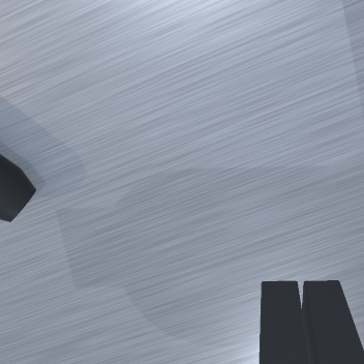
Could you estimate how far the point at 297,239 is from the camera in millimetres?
132

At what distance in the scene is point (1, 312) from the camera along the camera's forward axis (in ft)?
0.508

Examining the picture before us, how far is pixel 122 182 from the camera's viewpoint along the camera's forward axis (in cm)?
12.8

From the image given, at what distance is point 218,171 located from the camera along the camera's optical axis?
124mm

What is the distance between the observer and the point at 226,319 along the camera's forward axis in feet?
0.491

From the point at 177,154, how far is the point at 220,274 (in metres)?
0.040

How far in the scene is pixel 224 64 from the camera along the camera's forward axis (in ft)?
0.360

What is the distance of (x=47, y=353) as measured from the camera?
0.163 metres

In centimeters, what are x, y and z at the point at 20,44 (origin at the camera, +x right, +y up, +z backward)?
(-3.5, 3.0, -11.2)

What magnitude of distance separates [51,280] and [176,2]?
87 mm

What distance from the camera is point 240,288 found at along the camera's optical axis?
143mm

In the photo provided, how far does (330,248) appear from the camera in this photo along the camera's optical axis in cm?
13.3

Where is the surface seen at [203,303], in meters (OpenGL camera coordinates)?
(0.006, -0.037, -0.147)

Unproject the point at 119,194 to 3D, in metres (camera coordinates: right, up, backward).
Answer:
(-0.016, -0.003, -0.130)
